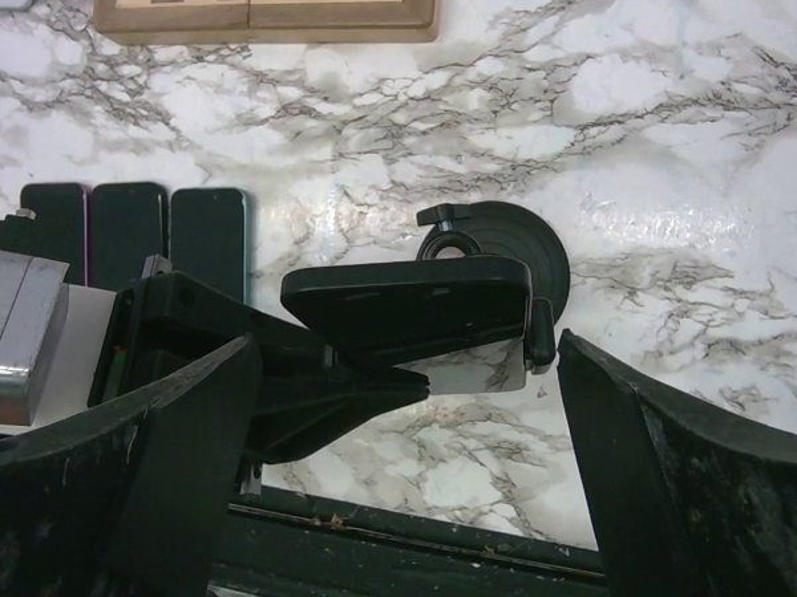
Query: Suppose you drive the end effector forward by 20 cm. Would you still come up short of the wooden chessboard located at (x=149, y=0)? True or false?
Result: True
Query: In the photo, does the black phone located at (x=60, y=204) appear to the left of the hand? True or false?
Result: True
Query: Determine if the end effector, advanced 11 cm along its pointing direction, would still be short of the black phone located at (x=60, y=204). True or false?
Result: True
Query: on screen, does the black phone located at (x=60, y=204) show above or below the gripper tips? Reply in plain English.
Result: In the photo, the black phone located at (x=60, y=204) is above the gripper tips.
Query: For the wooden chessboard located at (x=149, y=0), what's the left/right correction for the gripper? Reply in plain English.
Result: Close to 21.6 cm left.
